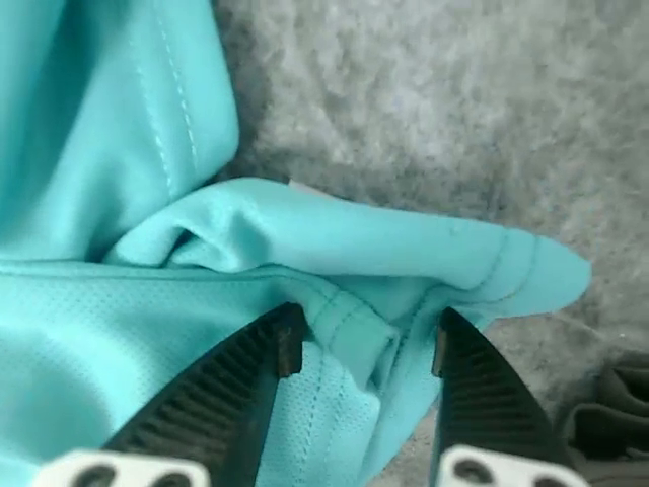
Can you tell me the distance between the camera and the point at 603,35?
94 mm

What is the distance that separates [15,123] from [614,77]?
11.7cm

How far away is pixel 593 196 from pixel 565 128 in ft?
0.062

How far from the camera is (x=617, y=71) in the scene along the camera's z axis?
9.7 cm

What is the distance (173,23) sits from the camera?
8.7 centimetres

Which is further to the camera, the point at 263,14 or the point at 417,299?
the point at 417,299

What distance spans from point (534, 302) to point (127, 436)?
91 mm

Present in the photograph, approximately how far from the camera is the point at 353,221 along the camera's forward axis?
0.097 m

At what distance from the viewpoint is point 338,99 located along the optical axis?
100 millimetres

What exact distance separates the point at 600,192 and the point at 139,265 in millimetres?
108

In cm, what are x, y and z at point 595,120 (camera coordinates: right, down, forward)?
(5.8, -2.7, 10.1)

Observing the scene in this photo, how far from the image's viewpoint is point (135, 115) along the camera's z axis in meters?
0.091

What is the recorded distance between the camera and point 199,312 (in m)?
0.112

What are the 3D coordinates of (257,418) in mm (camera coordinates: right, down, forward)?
(-16, 37, 97)

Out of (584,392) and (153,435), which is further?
(584,392)

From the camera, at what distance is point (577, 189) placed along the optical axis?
108mm

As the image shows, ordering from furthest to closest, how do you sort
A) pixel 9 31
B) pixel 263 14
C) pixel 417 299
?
pixel 417 299 → pixel 263 14 → pixel 9 31

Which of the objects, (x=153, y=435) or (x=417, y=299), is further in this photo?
(x=417, y=299)

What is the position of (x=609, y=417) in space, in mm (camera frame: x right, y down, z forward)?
(71, 45, 119)

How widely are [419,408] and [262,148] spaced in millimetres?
82

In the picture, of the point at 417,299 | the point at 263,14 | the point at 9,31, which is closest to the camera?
the point at 9,31

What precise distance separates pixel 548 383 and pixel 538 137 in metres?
0.073

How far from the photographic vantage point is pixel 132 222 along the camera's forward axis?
0.319 feet
